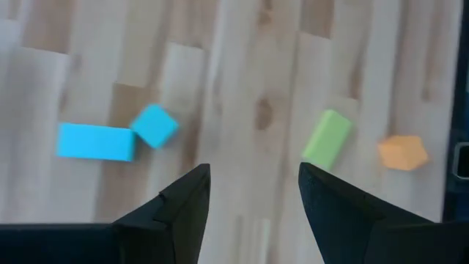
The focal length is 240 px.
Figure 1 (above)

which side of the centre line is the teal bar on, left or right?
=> Left.
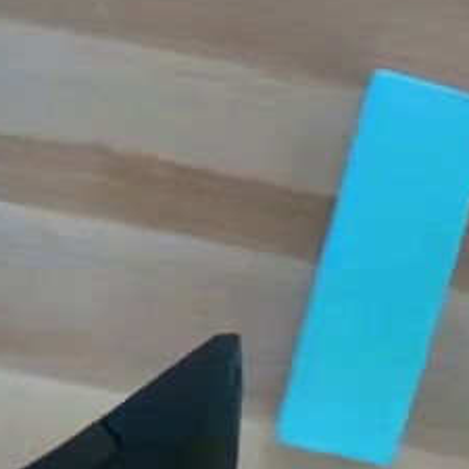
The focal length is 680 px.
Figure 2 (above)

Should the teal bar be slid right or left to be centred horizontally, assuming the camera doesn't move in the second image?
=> Left.
